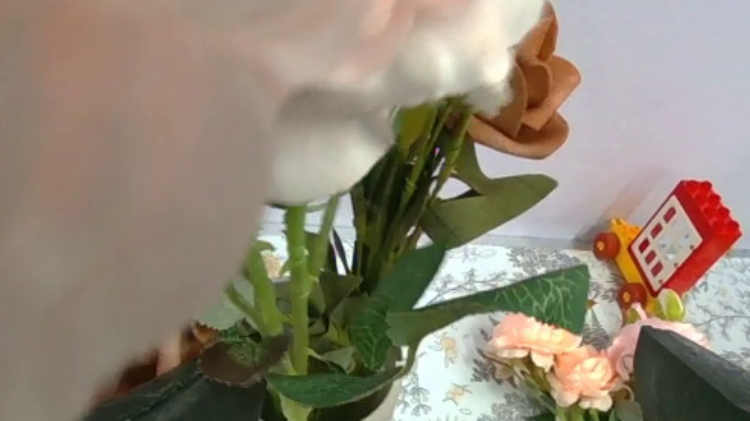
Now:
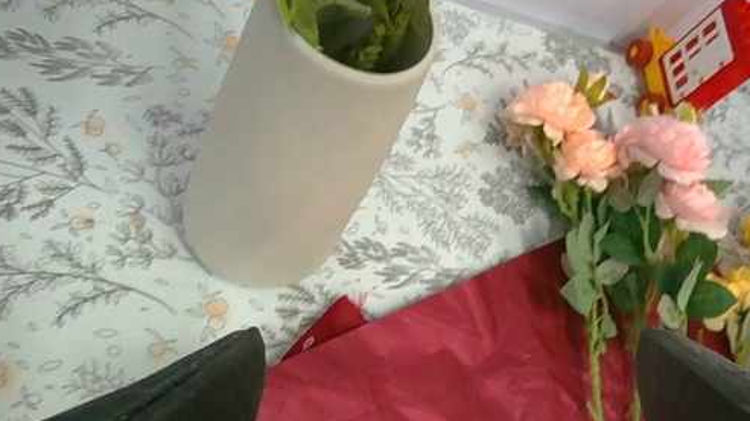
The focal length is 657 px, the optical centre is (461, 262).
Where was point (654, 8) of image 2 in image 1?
[610, 200]
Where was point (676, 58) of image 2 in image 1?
[644, 246]
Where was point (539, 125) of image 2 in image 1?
[525, 355]
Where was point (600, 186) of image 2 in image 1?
[605, 405]
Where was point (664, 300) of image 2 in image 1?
out of view
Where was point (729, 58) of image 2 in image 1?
[698, 240]
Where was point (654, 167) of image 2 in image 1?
hidden
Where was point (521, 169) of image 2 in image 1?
[517, 400]
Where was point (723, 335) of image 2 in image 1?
out of view
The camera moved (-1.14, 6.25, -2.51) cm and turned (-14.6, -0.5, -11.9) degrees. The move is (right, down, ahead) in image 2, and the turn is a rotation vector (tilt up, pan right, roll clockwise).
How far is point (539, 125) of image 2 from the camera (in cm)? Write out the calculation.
Match in image 1: (525, 355)
Lens distortion: small
Without the rotation = (525, 355) rotated by (14.6, 0.5, 11.9) degrees = (527, 200)
Disparity in y = 200 − 125 = 75 px
Pixels from centre = 200 − 262 = -62 px
Depth = (focal length × move down − pixels from centre × move ahead) ÷ disparity = (657 × 6.25 − (-62) × (-2.51)) ÷ 75 = (4106.25 − 155.62) ÷ 75 = 3950.63 ÷ 75 = 52.7 cm
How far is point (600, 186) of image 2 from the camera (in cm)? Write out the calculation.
Match in image 1: (605, 405)
Lens distortion: small
Without the rotation = (605, 405) rotated by (14.6, 0.5, 11.9) degrees = (592, 263)
Disparity in y = 263 − 186 = 77 px
Pixels from centre = 263 − 262 = 1 px
Depth = (focal length × move down − pixels from centre × move ahead) ÷ disparity = (657 × 6.25 − 1 × (-2.51)) ÷ 77 = (4106.25 − (-2.51)) ÷ 77 = 4108.76 ÷ 77 = 53.4 cm
